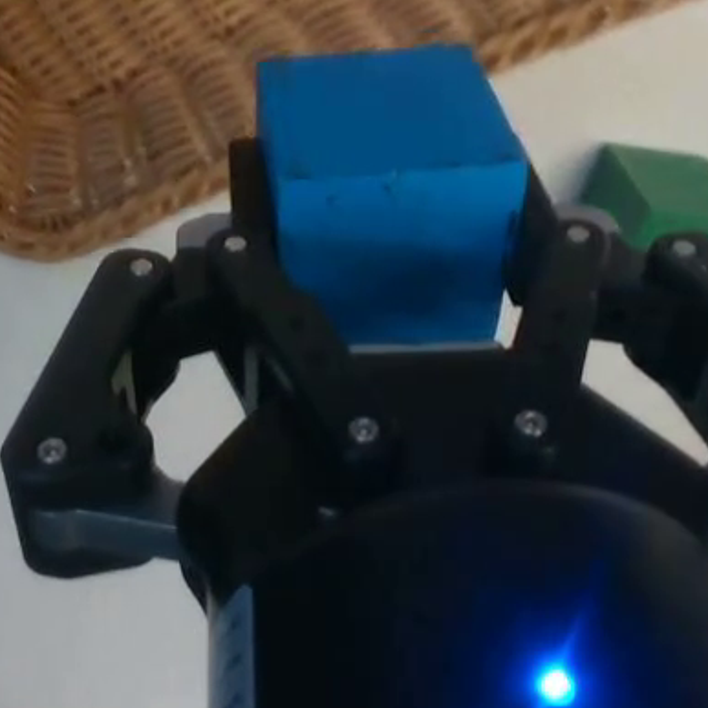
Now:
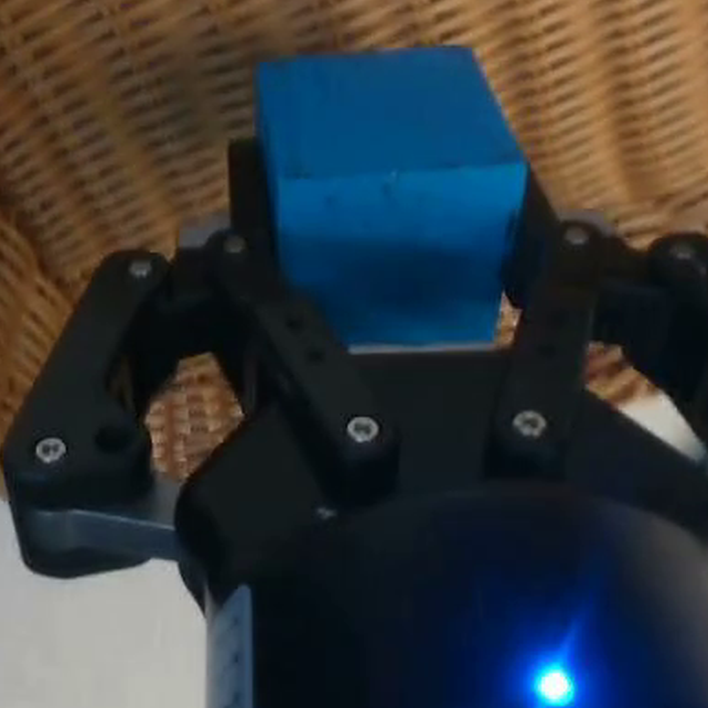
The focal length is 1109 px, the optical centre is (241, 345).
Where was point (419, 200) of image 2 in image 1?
moved
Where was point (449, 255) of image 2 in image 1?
moved
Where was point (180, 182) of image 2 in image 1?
out of view
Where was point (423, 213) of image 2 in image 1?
moved
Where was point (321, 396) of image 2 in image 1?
moved
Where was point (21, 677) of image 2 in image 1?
out of view
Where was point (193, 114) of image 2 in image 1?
out of view
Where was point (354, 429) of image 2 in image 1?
moved
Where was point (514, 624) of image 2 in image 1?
on the gripper
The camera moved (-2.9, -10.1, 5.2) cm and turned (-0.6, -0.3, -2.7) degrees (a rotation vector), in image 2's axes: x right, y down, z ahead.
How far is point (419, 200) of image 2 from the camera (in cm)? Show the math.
In image 1: it moved, so can't triangulate
Depth by eye ≈ 19.1 cm
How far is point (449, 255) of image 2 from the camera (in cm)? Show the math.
In image 1: it moved, so can't triangulate
Depth by eye ≈ 19.8 cm
